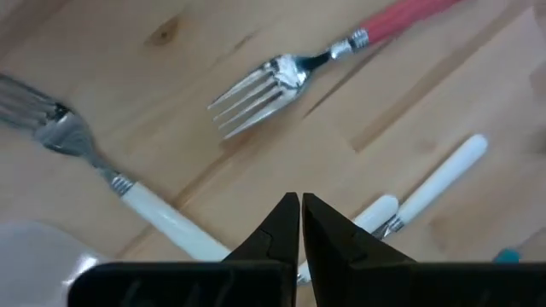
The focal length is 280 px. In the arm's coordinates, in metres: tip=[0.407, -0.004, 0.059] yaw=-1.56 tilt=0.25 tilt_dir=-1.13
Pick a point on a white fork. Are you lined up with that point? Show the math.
White fork: at (101, 170)
Where the gripper would land: (268, 162)
Gap right in the picture ≈ -0.093 m
Gap up in the picture ≈ 0.001 m
Picture right, in the arm's axes = (cos(yaw), sin(yaw)) = (cos(-1.56), sin(-1.56)) = (0.011, -1.000)
Picture up, in the arm's axes = (-sin(yaw), cos(yaw)) = (1.000, 0.011)
Move = gap right * picture right + gap up * picture up = -0.093 * (0.011, -1.000) + 0.001 * (1.000, 0.011) = (0.000, 0.093) m
Goal = tip + move = (0.407, -0.004) + (0.000, 0.093) = (0.407, 0.089) m
Length of the move = sqrt(0.000^2 + 0.093^2) = 0.093 m
Lined up (within 0.02 m)? 0.093 >= 0.02, so no
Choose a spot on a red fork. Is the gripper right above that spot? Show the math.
Red fork: at (342, 52)
Where the gripper would land: (268, 162)
Gap right in the picture ≈ 0.043 m
Gap up in the picture ≈ 0.065 m
Picture right, in the arm's axes = (cos(yaw), sin(yaw)) = (cos(-1.56), sin(-1.56)) = (0.011, -1.000)
Picture up, in the arm's axes = (-sin(yaw), cos(yaw)) = (1.000, 0.011)
Move = gap right * picture right + gap up * picture up = 0.043 * (0.011, -1.000) + 0.065 * (1.000, 0.011) = (0.065, -0.042) m
Goal = tip + move = (0.407, -0.004) + (0.065, -0.042) = (0.472, -0.046) m
Length of the move = sqrt(0.065^2 + (-0.042)^2) = 0.077 m
Lined up (within 0.02 m)? 0.077 >= 0.02, so no
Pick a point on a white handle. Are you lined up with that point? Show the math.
White handle: at (444, 174)
Where the gripper would land: (268, 162)
Gap right in the picture ≈ 0.127 m
Gap up in the picture ≈ -0.016 m
Picture right, in the arm's axes = (cos(yaw), sin(yaw)) = (cos(-1.56), sin(-1.56)) = (0.011, -1.000)
Picture up, in the arm's axes = (-sin(yaw), cos(yaw)) = (1.000, 0.011)
Move = gap right * picture right + gap up * picture up = 0.127 * (0.011, -1.000) + (-0.016) * (1.000, 0.011) = (-0.015, -0.127) m
Goal = tip + move = (0.407, -0.004) + (-0.015, -0.127) = (0.392, -0.131) m
Length of the move = sqrt((-0.015)^2 + (-0.127)^2) = 0.128 m
Lined up (within 0.02 m)? 0.128 >= 0.02, so no
